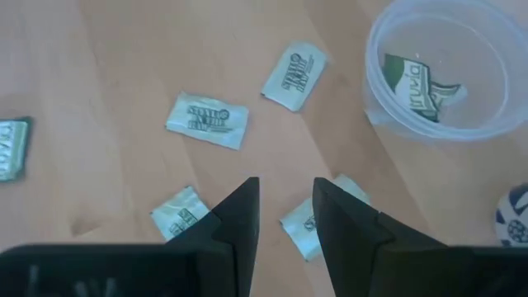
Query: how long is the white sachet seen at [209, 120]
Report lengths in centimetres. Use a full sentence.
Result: The estimated length of the white sachet seen at [209, 120] is 5.9 cm.
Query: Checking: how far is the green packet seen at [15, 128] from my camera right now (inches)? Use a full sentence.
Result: The z-distance from the camera to the green packet seen at [15, 128] is 8.1 in.
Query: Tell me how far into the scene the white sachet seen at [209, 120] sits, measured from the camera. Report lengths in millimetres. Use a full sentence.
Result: Along the camera's viewing axis, the white sachet seen at [209, 120] is 208 mm out.
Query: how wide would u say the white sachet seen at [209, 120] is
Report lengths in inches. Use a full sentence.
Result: The breadth of the white sachet seen at [209, 120] is about 1.3 in.
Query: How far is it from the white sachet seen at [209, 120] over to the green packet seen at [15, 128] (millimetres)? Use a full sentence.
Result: The white sachet seen at [209, 120] and the green packet seen at [15, 128] sit about 151 mm from each other.
